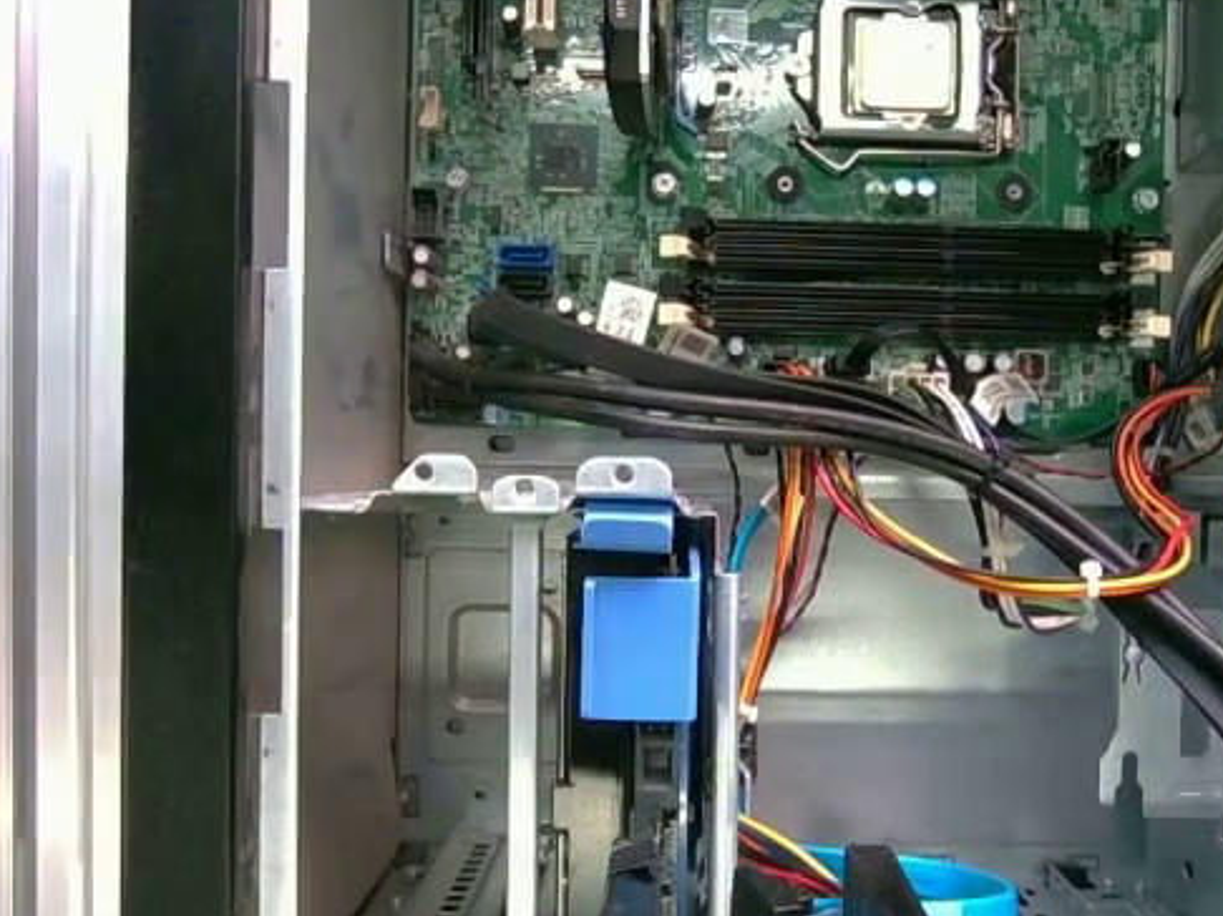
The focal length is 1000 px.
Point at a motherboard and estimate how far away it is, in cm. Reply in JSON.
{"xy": [743, 117], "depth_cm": 32.3}
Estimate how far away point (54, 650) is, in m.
0.336
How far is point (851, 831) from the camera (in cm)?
34.3
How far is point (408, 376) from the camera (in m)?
0.315
